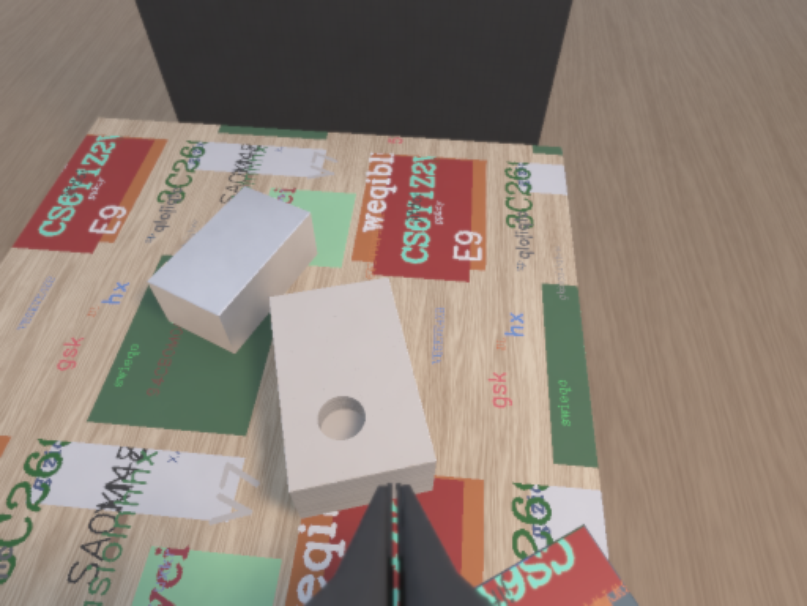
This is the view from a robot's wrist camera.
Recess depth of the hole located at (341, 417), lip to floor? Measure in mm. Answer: 19 mm
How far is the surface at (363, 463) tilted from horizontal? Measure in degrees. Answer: 0°
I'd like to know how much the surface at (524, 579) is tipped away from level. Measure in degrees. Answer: 0°
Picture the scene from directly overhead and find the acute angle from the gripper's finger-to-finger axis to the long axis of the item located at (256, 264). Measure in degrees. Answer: 60°
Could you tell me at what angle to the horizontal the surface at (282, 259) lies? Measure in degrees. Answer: 90°
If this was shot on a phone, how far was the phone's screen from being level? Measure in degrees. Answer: 37°
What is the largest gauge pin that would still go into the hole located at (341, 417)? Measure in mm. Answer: 31 mm
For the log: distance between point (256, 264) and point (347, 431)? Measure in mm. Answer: 153 mm
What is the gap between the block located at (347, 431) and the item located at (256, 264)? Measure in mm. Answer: 22 mm
